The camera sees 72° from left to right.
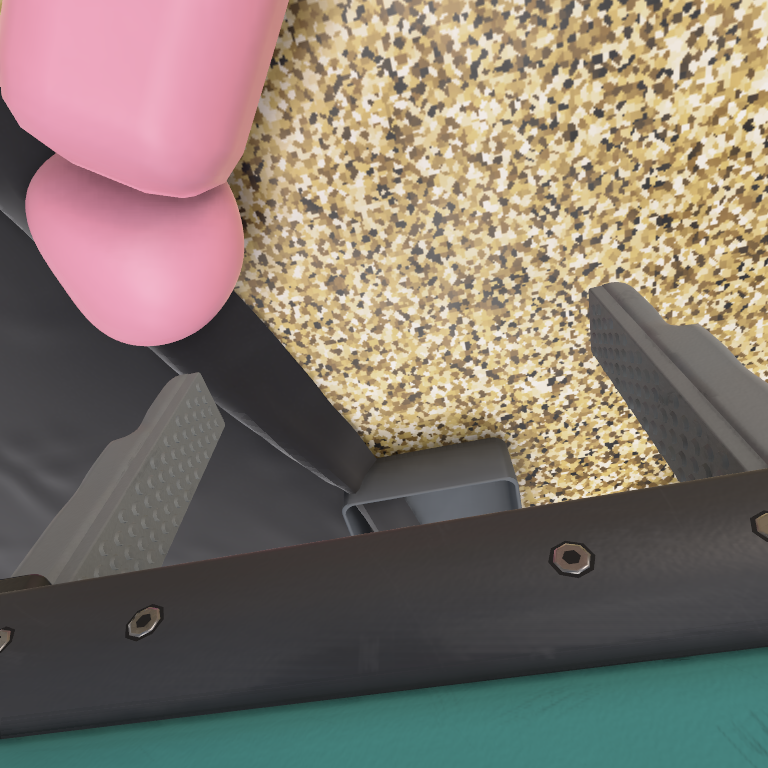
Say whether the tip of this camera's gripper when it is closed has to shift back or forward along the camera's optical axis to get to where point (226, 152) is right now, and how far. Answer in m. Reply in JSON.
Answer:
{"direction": "forward", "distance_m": 0.065}

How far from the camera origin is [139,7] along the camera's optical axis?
17.8cm

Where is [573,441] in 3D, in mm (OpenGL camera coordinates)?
(149, -45, -416)

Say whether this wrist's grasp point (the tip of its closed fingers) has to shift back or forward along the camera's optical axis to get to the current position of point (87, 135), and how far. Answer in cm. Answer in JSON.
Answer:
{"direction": "forward", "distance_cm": 4.2}

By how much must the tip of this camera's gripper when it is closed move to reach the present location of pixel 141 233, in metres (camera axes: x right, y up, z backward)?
(-0.116, 0.064, -0.096)

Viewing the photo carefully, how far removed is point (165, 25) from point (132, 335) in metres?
0.15

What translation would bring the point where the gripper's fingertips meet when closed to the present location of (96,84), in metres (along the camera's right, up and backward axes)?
(-0.103, 0.098, -0.033)

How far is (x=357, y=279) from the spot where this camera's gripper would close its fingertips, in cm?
20.6

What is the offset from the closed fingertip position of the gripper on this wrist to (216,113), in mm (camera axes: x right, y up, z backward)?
(-66, 97, -49)

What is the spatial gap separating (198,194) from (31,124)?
0.219 feet

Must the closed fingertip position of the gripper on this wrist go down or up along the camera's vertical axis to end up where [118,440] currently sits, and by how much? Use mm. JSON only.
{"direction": "down", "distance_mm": 20}

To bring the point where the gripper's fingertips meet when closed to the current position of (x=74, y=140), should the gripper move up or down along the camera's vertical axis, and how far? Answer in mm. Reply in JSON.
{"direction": "up", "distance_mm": 84}

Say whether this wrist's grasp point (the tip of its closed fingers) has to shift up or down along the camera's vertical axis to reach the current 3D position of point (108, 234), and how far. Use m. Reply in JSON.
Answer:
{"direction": "up", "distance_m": 0.063}

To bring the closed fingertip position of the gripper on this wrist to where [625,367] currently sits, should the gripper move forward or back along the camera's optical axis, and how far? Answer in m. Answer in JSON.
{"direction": "back", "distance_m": 0.030}

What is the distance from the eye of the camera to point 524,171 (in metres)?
0.31

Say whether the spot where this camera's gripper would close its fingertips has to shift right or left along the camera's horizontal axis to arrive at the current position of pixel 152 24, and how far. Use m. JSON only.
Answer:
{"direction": "left", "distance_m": 0.081}

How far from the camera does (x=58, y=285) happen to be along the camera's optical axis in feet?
1.15

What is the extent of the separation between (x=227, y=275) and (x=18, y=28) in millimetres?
126

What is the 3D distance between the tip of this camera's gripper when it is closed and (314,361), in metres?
0.23

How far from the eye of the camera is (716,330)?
14.36 inches
